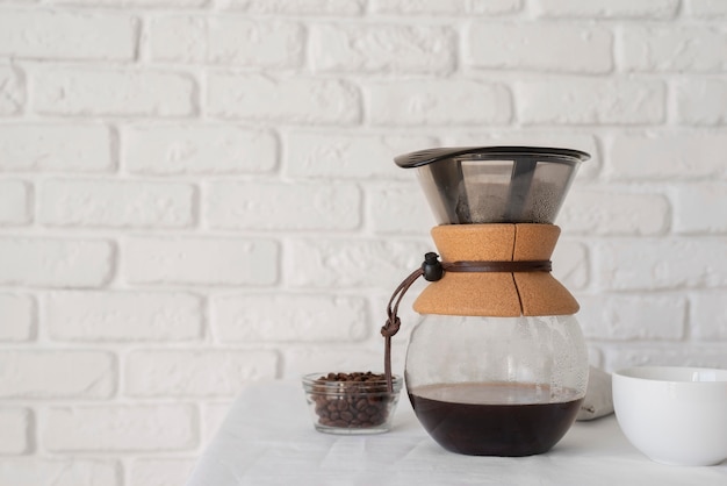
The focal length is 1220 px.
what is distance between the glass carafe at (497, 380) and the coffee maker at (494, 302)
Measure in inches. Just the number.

2.2

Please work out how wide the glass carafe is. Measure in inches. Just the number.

5.0

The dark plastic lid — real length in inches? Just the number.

5.5

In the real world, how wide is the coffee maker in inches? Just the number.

5.3

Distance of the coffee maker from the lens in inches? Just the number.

34.3

